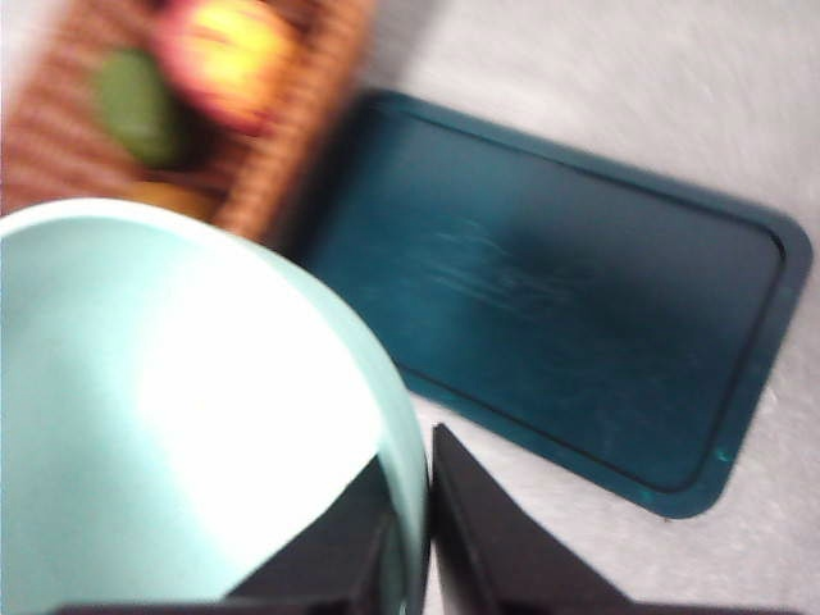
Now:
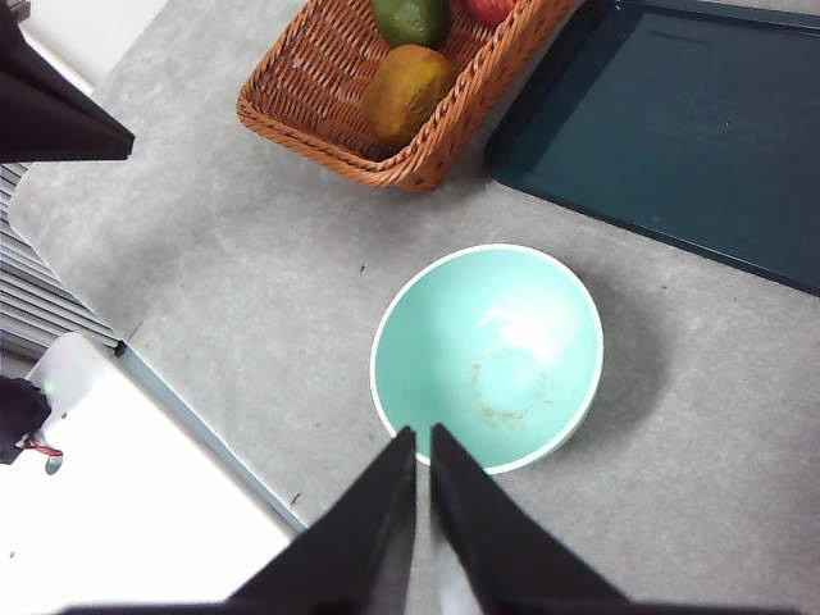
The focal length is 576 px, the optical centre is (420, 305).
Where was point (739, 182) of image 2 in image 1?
[521, 354]
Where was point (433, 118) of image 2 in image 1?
hidden
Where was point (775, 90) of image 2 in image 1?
[553, 243]
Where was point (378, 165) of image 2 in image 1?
hidden
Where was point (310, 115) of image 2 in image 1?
hidden
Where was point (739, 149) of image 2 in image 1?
[520, 313]
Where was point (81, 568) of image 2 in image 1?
out of view
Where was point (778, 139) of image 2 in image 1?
[555, 304]
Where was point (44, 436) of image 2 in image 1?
out of view
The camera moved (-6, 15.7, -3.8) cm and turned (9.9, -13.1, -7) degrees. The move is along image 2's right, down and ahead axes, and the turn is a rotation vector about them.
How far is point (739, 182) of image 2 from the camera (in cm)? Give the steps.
Match in image 1: (521, 354)
Lens distortion: small
Without the rotation = (521, 354) rotated by (-9.9, 13.1, 7) degrees = (657, 486)
Disparity in y = 486 - 182 = 304 px
Pixels from centre = 486 - 305 = 181 px
Depth = (focal length * move down - pixels from centre * move ahead) / disparity = (576 * 15.7 - 181 * (-3.8)) / 304 = (9043.2 - (-687.8)) / 304 = 9731 / 304 = 32.0 cm
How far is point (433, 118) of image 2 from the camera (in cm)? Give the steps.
Match in image 1: hidden, so can't triangulate
Depth ≈ 35.3 cm
